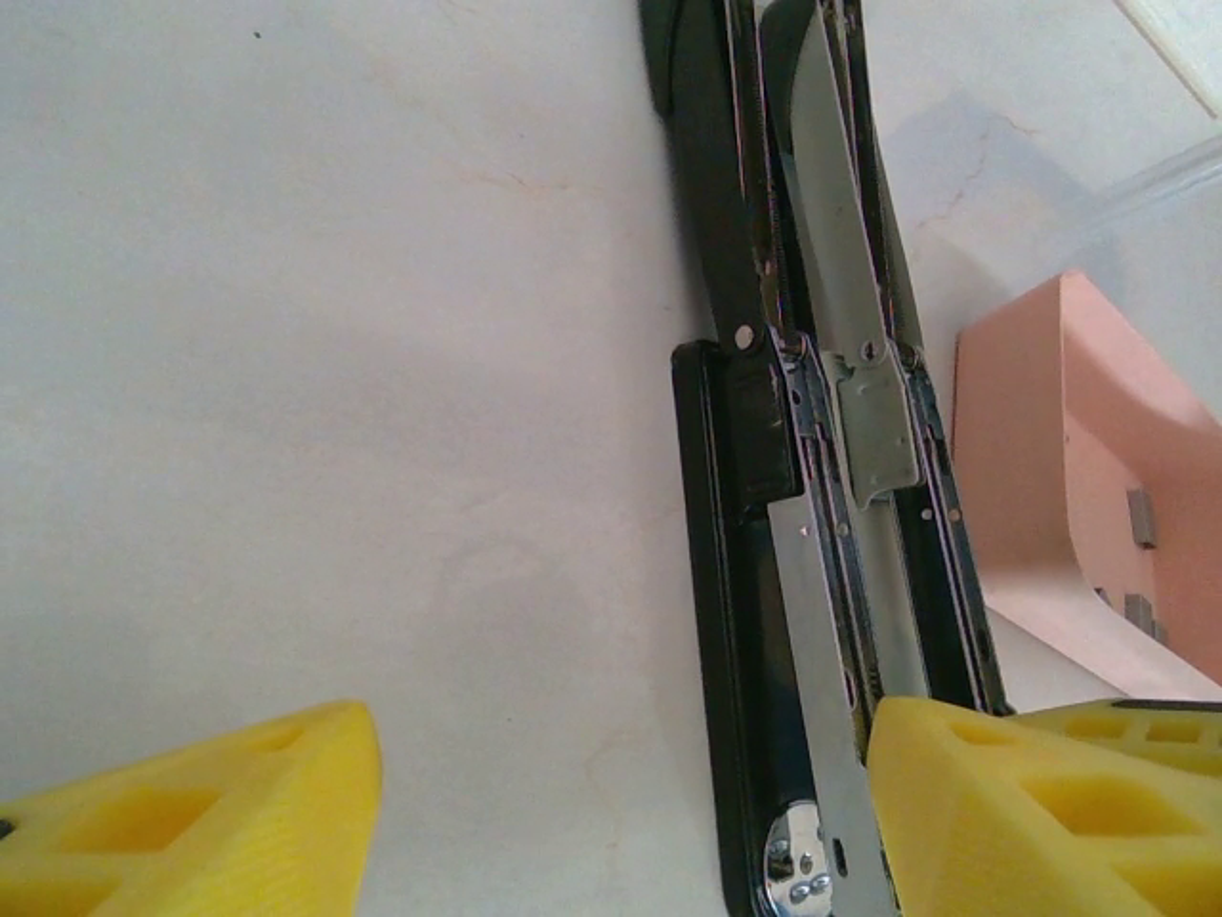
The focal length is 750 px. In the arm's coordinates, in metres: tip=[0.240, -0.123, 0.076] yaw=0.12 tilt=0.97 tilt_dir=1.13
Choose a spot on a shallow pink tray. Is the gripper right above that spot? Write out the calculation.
Shallow pink tray: pixel (1121, 438)
Spot straight below the gripper: (420, 729)
Offset right in the image ≈ 0.326 m
Offset up in the image ≈ 0.122 m
Image right, in the arm's axes = (cos(yaw), sin(yaw)) = (cos(0.12), sin(0.12)) = (0.993, 0.120)
Image up, in the arm's axes = (-sin(yaw), cos(yaw)) = (-0.120, 0.993)
Move = offset right × image right + offset up × image up = 0.326 × (0.993, 0.120) + 0.122 × (-0.120, 0.993) = (0.309, 0.160) m
Goal = tip + move = (0.240, -0.123) + (0.309, 0.160) = (0.549, 0.037) m
Distance to move = √(0.309² + 0.160²) = 0.348 m
Lined up (within 0.02 m)? 0.348 ≥ 0.02, so no
